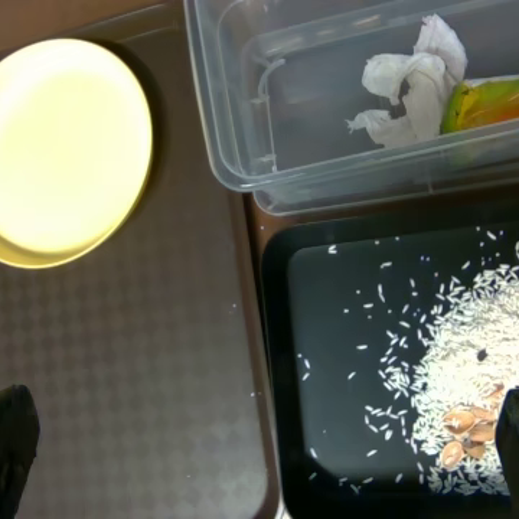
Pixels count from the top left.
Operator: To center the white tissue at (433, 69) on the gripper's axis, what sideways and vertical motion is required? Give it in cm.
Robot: Right by 10.3cm, then up by 5.7cm
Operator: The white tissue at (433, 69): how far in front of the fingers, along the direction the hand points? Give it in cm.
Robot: 23.4cm
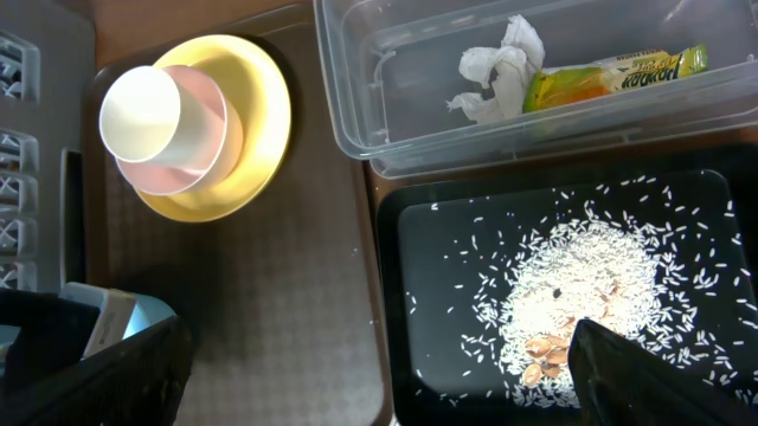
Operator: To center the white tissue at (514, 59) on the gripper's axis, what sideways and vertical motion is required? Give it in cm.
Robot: Right by 10.2cm, then up by 5.6cm
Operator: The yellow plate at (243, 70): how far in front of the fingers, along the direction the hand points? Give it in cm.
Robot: 32.7cm
